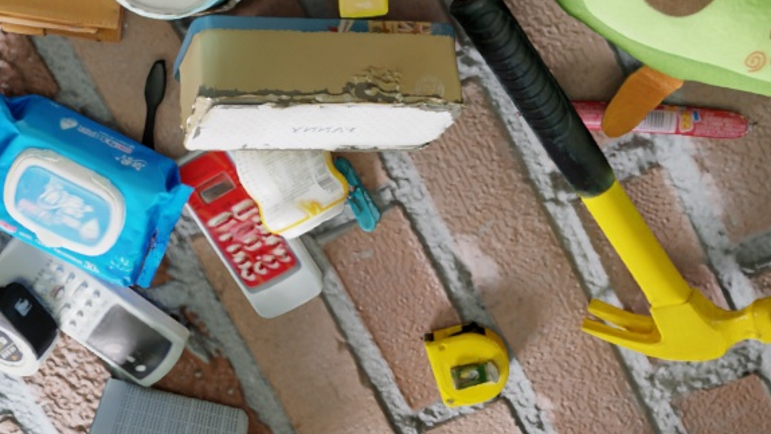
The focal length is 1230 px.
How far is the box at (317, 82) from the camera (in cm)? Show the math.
Edge pixels: (178, 82), (461, 84)
Actual span ≈ 17.5 cm
Span in the image = √((461 − 178)² + (84 − 82)²) = 283 px
Depth = focal length × actual span ÷ span in the image = 1230 × 17.5 ÷ 283 = 76.1 cm
